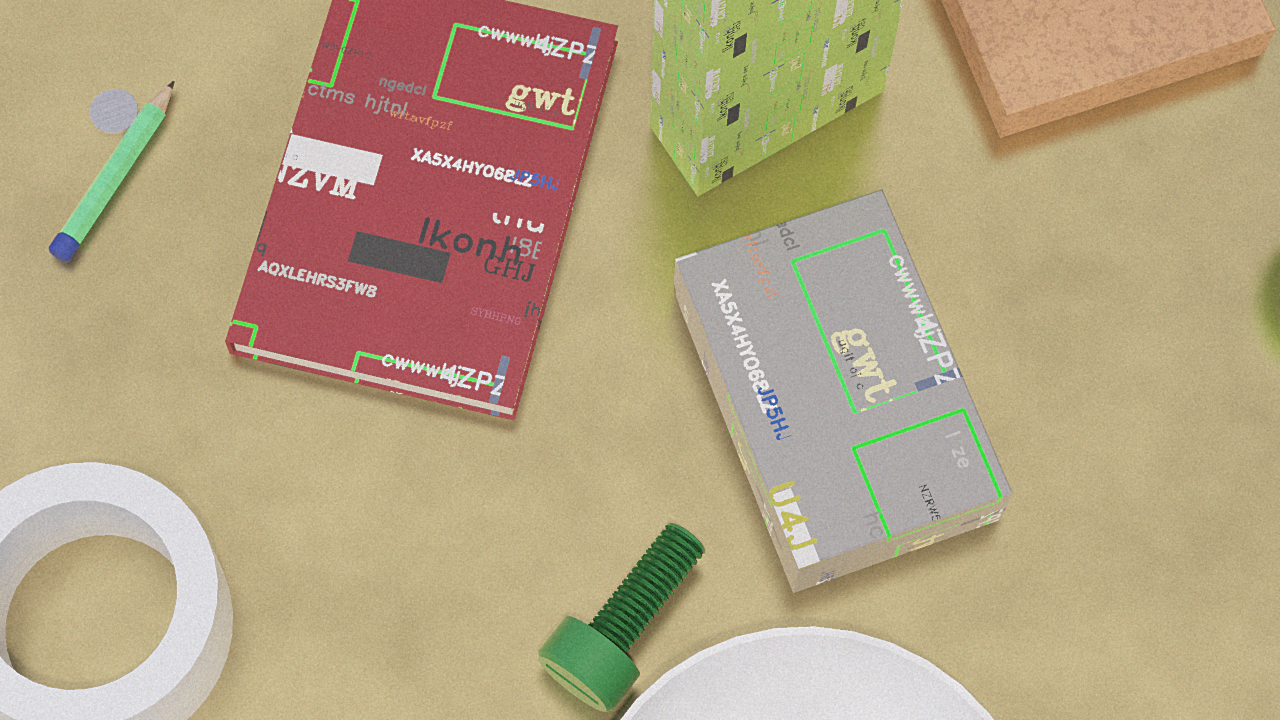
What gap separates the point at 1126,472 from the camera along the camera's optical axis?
1173 mm

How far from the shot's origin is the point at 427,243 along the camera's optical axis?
3.895 ft

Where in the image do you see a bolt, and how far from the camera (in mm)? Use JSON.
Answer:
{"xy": [620, 622], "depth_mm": 1122}

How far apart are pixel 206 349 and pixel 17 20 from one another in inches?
6.97

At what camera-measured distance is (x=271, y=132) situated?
4.008ft

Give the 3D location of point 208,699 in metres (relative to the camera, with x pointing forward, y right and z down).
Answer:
(1.137, -0.172, 0.136)

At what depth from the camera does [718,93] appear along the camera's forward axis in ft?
3.69

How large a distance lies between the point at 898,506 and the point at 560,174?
0.20m

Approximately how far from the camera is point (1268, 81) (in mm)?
1234

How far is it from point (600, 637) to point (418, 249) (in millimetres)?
189

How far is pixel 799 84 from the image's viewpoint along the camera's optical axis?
1166mm

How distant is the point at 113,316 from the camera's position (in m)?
1.19

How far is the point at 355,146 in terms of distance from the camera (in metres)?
1.20

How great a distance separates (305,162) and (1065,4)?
0.33 metres

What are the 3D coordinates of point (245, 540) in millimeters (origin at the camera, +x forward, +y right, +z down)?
(1159, -161, 74)

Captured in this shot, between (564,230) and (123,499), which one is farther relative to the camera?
(564,230)

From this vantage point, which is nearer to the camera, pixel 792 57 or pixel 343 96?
pixel 792 57

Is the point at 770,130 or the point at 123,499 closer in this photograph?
the point at 123,499
